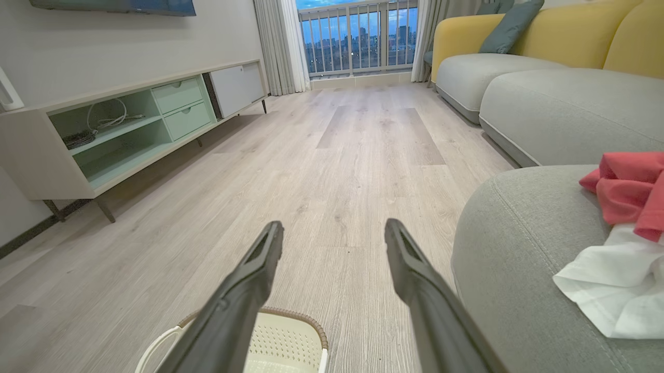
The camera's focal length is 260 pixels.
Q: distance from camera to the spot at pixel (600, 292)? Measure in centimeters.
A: Roughly 24.0 centimeters.
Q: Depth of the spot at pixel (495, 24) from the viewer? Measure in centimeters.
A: That's 236.4 centimeters.
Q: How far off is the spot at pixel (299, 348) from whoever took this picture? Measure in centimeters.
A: Maybe 51.8 centimeters.
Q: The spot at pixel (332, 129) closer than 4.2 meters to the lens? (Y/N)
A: Y.
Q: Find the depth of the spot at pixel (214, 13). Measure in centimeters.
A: I'd say 243.2 centimeters.
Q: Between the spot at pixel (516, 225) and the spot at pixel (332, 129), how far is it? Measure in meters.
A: It's about 1.780 meters.
